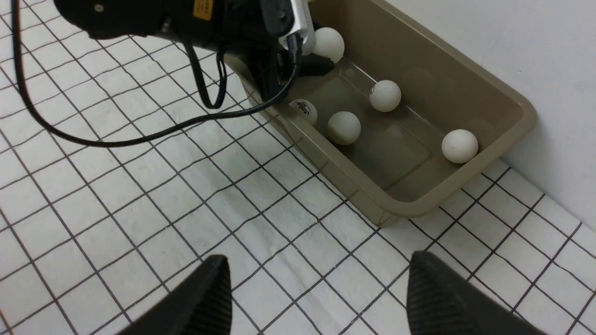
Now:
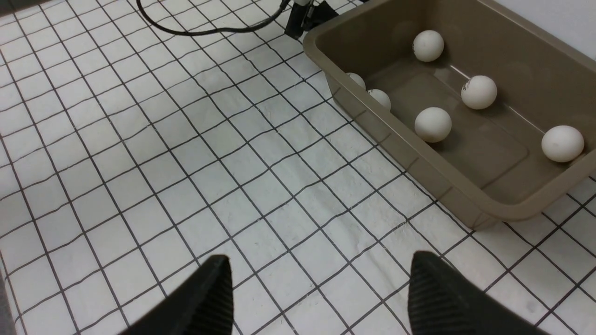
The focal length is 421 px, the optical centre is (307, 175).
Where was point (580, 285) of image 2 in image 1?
[475, 274]
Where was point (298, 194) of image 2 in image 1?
[209, 199]
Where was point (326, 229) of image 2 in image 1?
[238, 234]
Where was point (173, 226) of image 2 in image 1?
[71, 238]
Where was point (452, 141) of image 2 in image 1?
[362, 143]
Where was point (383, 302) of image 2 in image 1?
[295, 303]
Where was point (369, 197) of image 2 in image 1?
[282, 199]
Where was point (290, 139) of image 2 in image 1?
[201, 143]
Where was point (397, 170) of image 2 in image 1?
[309, 172]
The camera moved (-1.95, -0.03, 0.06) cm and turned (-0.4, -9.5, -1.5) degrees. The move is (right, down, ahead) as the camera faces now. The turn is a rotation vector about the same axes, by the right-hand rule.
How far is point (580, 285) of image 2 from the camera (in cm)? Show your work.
Same point in image 1: (475, 274)
Lens distortion: small
Without the rotation = (475, 274) rotated by (0.4, 9.5, 1.5) degrees = (559, 285)
Disparity in x = 559 - 580 = -21 px
Pixels from centre = 559 - 307 = 252 px
Depth = (focal length * move right - pixels from centre * move ahead) / disparity = (421 * (-1.95) - 252 * 0.06) / (-21) = (-820.95 - 15.12) / (-21) = -836.07 / (-21) = 39.8 cm
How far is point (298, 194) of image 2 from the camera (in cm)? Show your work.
Same point in image 1: (209, 199)
Lens distortion: small
Without the rotation = (209, 199) rotated by (0.4, 9.5, 1.5) degrees = (280, 194)
Disparity in x = 280 - 298 = -18 px
Pixels from centre = 280 - 307 = -27 px
Depth = (focal length * move right - pixels from centre * move ahead) / disparity = (421 * (-1.95) - (-27) * 0.06) / (-18) = (-820.95 - (-1.62)) / (-18) = -819.33 / (-18) = 45.5 cm
